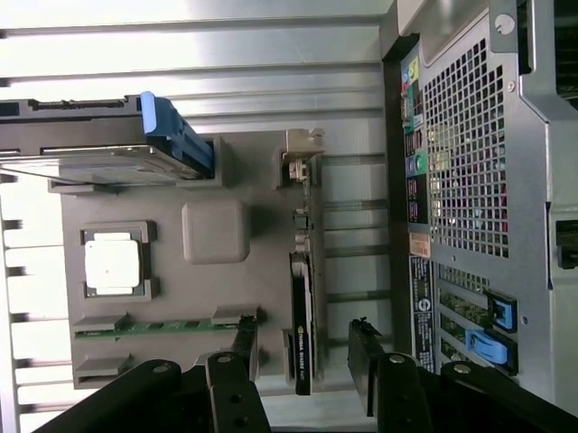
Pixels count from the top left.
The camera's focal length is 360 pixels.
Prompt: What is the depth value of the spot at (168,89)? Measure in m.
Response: Its depth is about 0.303 meters.

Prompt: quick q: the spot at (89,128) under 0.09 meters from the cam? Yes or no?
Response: No.

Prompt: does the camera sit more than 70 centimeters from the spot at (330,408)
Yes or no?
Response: No.

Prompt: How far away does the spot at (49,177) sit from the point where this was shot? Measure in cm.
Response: Depth: 22.1 centimeters.

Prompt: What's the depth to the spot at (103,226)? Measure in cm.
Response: It's roughly 28.7 centimeters from the lens.

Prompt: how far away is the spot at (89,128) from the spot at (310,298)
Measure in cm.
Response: About 15.3 centimeters.

